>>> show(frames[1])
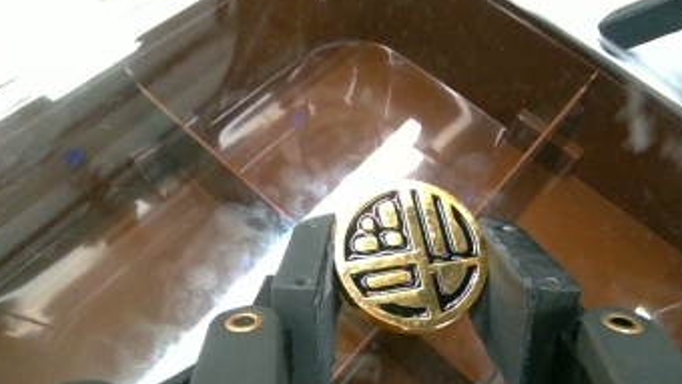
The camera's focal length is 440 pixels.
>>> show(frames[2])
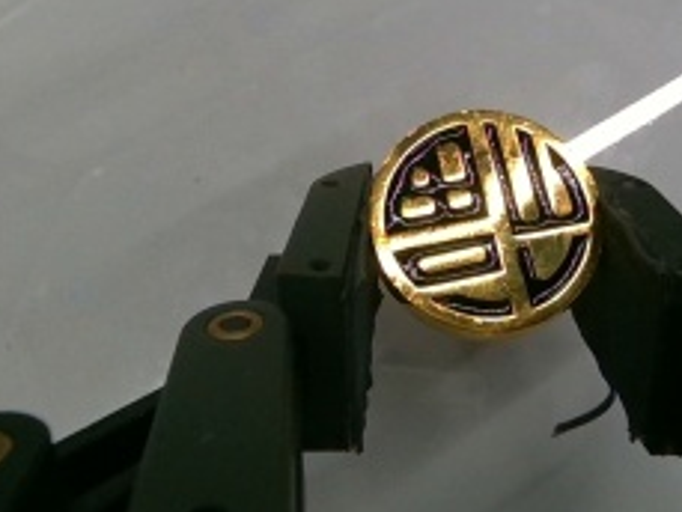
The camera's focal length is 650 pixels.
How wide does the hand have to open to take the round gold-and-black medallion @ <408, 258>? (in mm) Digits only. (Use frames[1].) 31
